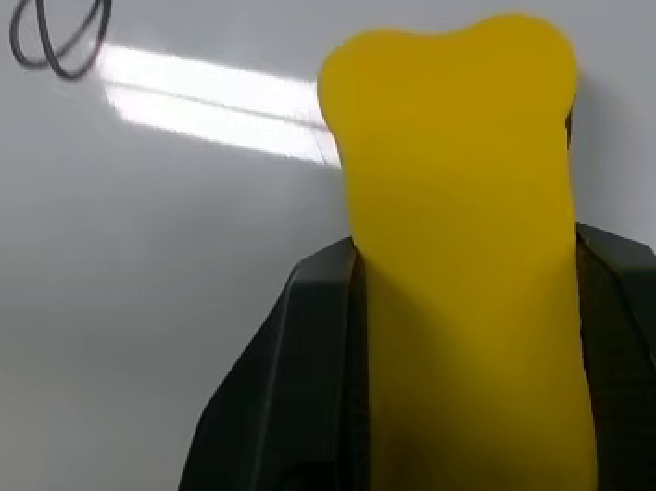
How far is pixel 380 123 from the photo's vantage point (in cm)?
9.3

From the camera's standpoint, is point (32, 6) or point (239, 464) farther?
point (32, 6)

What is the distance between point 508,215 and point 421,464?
0.106ft

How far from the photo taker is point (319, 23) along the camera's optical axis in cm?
12.4

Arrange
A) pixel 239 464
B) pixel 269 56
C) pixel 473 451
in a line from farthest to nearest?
pixel 269 56 > pixel 473 451 > pixel 239 464

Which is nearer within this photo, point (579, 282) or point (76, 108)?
point (579, 282)

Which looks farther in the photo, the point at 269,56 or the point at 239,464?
the point at 269,56

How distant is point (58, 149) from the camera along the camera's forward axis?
0.14 metres

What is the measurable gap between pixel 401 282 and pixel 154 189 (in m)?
0.06

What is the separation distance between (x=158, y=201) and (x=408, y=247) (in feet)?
0.19

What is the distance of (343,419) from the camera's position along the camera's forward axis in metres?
0.07

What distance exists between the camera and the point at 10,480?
0.442ft

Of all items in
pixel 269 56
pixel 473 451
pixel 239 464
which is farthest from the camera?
pixel 269 56

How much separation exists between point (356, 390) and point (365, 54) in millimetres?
44

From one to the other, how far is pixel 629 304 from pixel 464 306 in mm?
21

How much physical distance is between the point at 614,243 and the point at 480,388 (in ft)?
0.08

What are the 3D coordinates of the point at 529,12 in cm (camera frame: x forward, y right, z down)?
(11.3, 3.2, -3.8)

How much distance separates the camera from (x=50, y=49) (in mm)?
138

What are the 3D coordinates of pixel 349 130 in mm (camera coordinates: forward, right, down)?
(93, 3, -15)

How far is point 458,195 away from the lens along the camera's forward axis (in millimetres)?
90

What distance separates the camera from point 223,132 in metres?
0.13

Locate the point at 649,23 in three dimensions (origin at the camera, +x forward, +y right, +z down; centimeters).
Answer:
(10.8, 5.0, -3.5)

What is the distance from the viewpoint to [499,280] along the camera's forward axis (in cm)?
8.9
